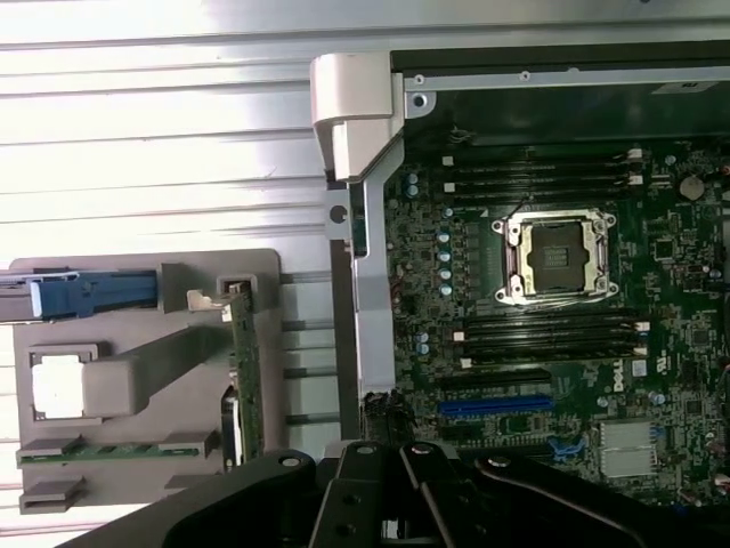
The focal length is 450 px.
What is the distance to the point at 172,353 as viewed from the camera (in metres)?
0.298

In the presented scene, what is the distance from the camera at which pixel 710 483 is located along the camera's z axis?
37.3 centimetres

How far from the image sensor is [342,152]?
213 millimetres

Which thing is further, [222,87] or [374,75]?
[222,87]

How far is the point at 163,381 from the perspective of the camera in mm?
276

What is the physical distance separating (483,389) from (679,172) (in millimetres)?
239

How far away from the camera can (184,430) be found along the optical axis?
0.368 m

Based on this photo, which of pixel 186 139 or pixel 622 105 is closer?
pixel 622 105

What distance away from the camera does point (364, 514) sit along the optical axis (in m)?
0.081

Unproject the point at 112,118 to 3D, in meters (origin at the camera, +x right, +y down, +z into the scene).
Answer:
(-0.207, -0.132, 0.365)

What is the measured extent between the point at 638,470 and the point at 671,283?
156mm

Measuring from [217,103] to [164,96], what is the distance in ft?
0.142

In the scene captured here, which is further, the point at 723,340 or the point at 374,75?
the point at 723,340

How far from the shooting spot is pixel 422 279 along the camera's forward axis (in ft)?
1.174

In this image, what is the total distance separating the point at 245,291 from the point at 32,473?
9.61 inches

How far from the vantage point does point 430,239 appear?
35.7 cm

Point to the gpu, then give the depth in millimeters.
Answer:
(242, 364), 297 millimeters

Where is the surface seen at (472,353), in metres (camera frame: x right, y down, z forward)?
(0.087, 0.059, 0.357)
